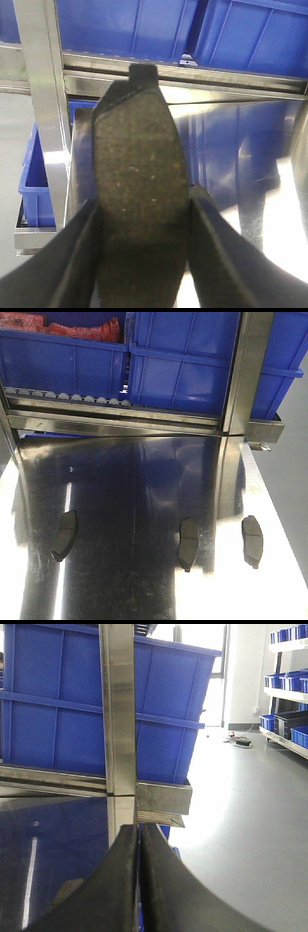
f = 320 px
In the real scene, the surface at column 166, row 696 and the surface at column 122, row 723 are separated by 14.3 cm, point to point.
Judging by eye, the surface at column 75, row 718 is 70.0 cm from the camera.
Between the surface at column 122, row 723 and the surface at column 254, row 862, the object deeper in the scene is the surface at column 254, row 862.
The depth at the surface at column 85, row 780 is 70.9 cm.
In the depth comparison of the surface at column 53, row 891 and the surface at column 166, row 696, the closer one is the surface at column 53, row 891.
The surface at column 85, row 780 and the surface at column 53, row 891 sit about 35.4 cm from each other.
